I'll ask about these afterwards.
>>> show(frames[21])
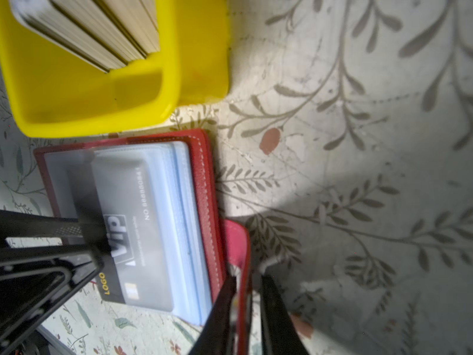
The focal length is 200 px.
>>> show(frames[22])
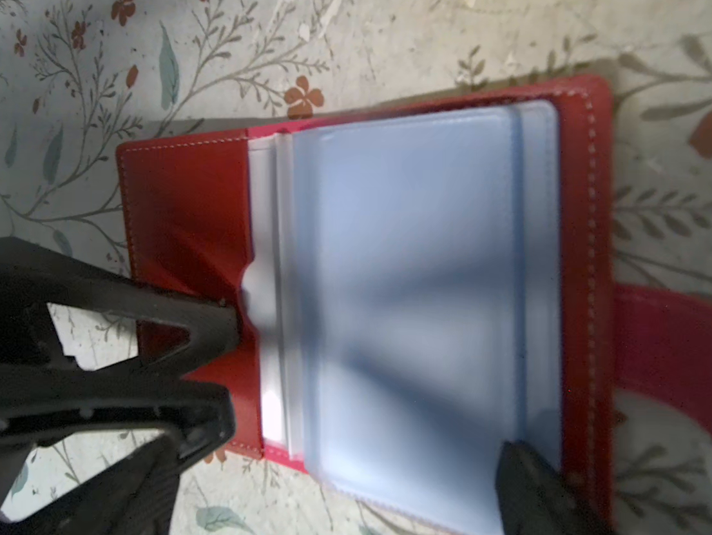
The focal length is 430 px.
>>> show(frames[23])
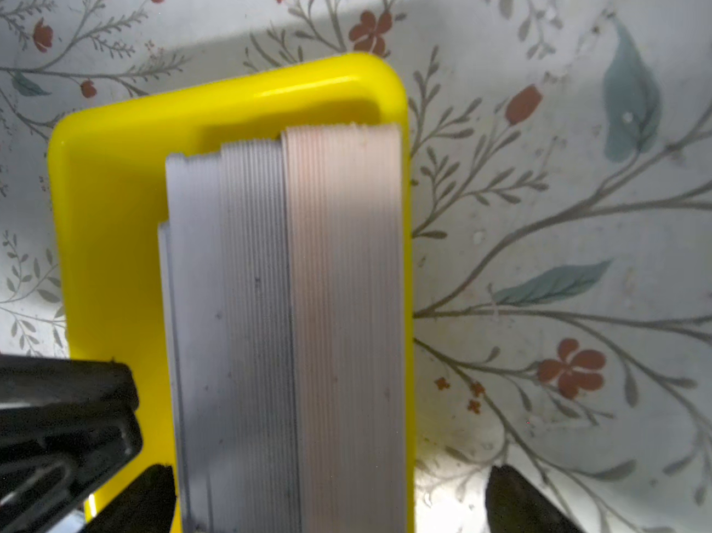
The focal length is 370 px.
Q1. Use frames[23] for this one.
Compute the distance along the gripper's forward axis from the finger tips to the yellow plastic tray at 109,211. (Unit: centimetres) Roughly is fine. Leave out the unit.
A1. 4

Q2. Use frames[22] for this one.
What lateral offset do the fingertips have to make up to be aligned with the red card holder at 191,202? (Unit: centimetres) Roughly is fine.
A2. left by 5

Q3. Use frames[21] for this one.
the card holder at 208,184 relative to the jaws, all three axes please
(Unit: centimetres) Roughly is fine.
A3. left by 2, up by 4, forward by 2

